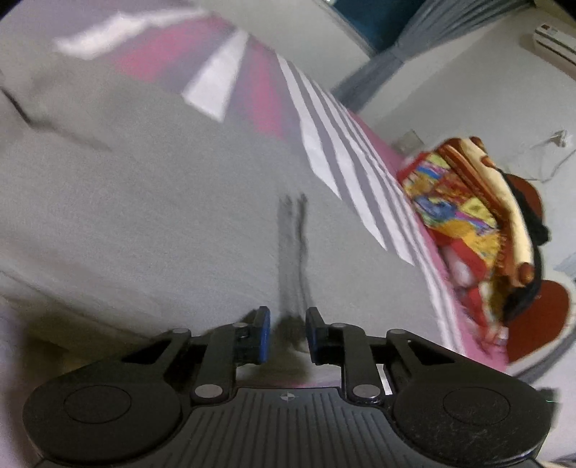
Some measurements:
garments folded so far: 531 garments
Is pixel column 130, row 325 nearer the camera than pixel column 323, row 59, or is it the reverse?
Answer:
Pixel column 130, row 325.
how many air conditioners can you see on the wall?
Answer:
There is one, up in the top right corner.
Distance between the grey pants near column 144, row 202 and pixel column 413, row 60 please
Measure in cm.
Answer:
Around 235.9 cm.
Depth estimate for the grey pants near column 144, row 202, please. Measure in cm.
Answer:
Around 12.2 cm.
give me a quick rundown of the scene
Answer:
It's a bedroom seen at a tilt, with a striped bed filling much of the view and a grey garment spread on top of it. A wooden chair with colorful fabric piled on it stands on the right, and a curtain hangs in the background. The black gripper is along the bottom edge.
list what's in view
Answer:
Grey garment, striped bedding, chair, colorful fabric, curtain, black gripper
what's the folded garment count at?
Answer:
It's at 531 garments folded so far.
